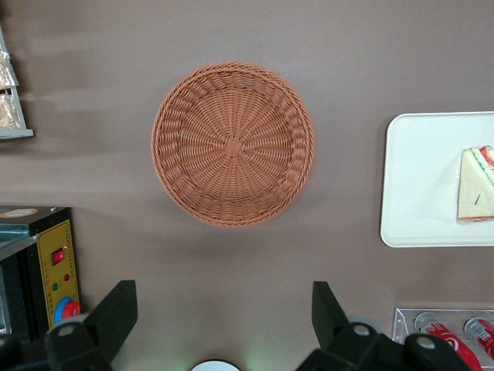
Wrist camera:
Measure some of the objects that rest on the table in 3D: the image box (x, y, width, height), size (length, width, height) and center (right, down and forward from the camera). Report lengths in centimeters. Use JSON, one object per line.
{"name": "round wicker basket", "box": [151, 62, 164, 165], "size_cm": [28.3, 28.1, 5.9], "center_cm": [-2.6, -7.0, 56.0]}

